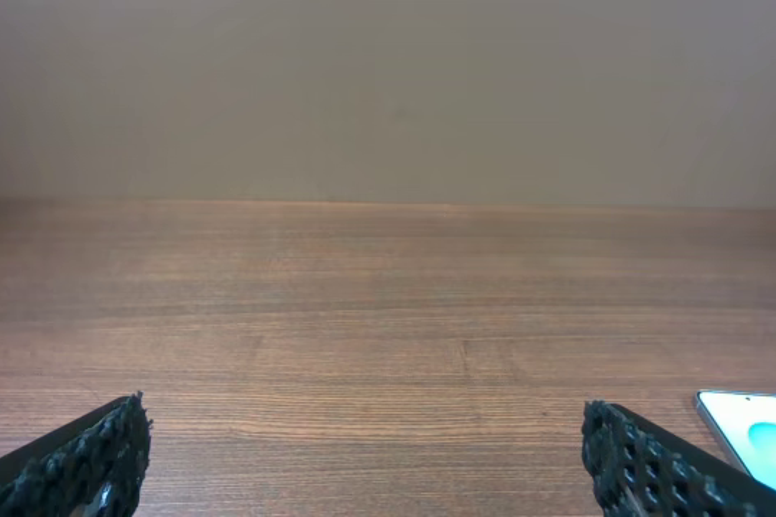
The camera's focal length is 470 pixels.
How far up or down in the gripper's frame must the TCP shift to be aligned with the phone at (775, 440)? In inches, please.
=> down: 6.3
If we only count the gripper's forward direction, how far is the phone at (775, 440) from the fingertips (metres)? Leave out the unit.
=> 0.144
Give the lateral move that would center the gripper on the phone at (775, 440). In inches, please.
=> right: 10.1
